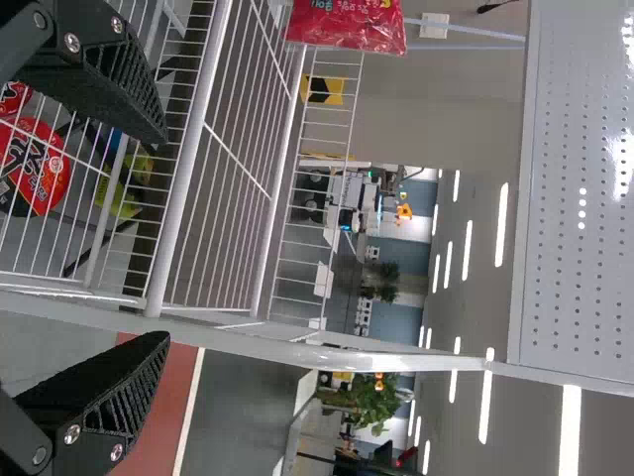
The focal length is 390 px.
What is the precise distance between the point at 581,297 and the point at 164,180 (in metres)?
0.624

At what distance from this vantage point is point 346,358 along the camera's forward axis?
0.290 meters

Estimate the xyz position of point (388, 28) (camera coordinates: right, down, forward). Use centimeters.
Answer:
(9.0, -27.9, 52.1)

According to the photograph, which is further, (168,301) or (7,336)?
(7,336)

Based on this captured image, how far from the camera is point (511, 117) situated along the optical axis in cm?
169.5

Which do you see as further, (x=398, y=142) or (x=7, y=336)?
(x=398, y=142)

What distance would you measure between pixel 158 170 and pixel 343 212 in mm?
4113

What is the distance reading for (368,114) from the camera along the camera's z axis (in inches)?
73.80

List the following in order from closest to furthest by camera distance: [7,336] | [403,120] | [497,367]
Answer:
[497,367] → [7,336] → [403,120]

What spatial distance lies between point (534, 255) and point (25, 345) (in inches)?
62.47

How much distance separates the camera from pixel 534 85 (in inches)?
22.10

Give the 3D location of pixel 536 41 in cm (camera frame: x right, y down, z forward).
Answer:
(31.9, -29.0, 57.4)

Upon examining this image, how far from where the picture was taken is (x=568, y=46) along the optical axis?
56.7 cm

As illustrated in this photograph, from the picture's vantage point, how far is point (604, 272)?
19.80 inches

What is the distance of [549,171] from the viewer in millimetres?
535

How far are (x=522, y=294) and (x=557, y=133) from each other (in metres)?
0.234

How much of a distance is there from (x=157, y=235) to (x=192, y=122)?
318 mm

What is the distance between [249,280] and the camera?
1.785 feet

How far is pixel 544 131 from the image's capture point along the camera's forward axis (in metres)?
0.547

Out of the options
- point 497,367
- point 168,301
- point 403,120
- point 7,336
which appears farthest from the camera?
point 403,120

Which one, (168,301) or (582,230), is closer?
(168,301)

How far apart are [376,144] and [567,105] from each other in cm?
166.8

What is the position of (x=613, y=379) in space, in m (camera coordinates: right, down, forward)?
(0.362, 0.178, 0.479)
